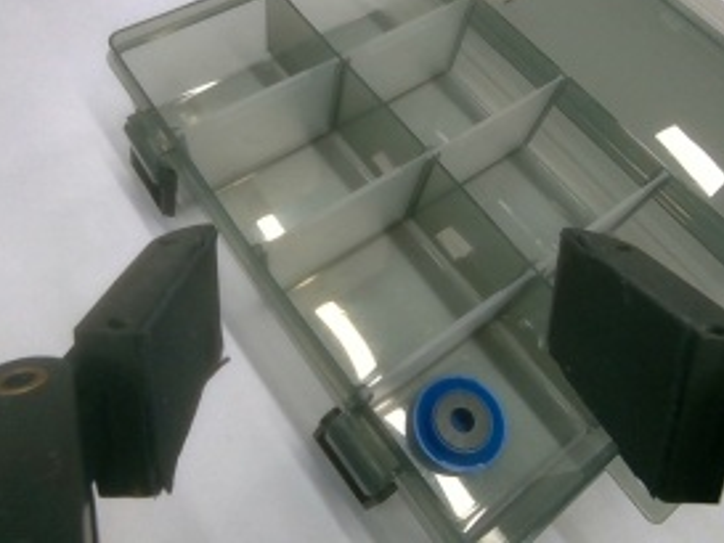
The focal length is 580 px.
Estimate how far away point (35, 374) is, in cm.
6.5
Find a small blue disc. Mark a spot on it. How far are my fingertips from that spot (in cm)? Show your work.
Where the fingertips would meet: at (378, 259), depth ≈ 11.2 cm
Small blue disc: at (457, 419), depth ≈ 17.9 cm
Forward = object depth - fingertip depth = 17.9 - 11.2 = 6.7 cm
Right of the fingertips ≈ 3.0 cm
Down from the fingertips ≈ 5.4 cm
Straight-line distance = sqrt(forward^2 + right^2 + down^2) = sqrt(6.7^2 + 3.0^2 + 5.4^2) = 9.1 cm
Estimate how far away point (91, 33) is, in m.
0.248
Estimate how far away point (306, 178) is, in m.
0.221
